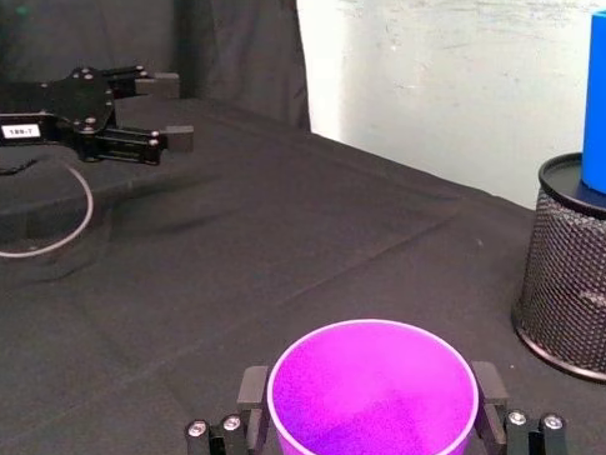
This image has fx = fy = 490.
pixel column 387, row 231 camera distance - 40.9 centimeters
pixel column 48, row 299 z-depth - 34.6 centimeters
pixel column 153, row 350 or pixel column 602, row 303 farther away - pixel column 153, row 350
pixel column 400, row 265 depth estimate - 36.2 centimeters
depth of pixel column 507, row 123 - 74.0 centimeters
